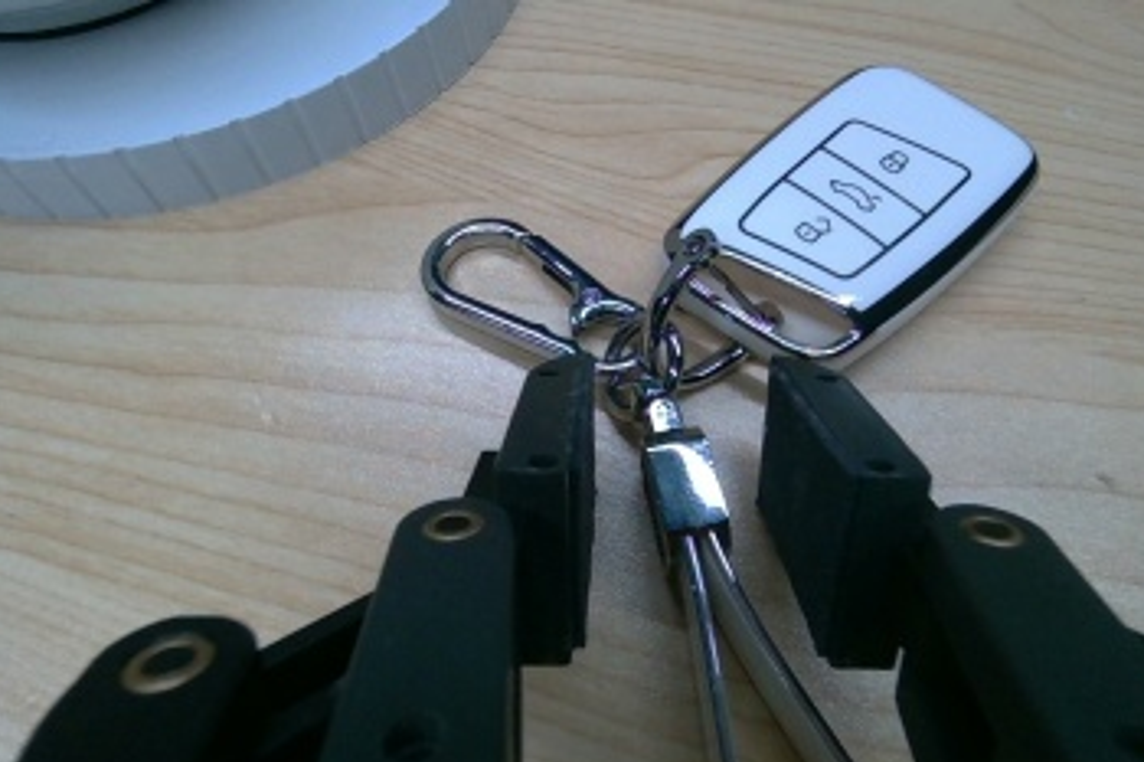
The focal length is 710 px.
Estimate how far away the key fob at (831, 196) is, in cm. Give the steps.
Real size ≈ 3.8 cm
Edges: (776, 131), (922, 303)
Size in the image = √((922 − 776)² + (303 − 131)²) = 226 px
Distance = focal length × real size / size in the image = 710 × 3.8 / 226 = 11.9 cm
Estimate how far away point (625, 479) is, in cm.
9.9
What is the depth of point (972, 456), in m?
0.114
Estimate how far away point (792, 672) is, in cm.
9.5
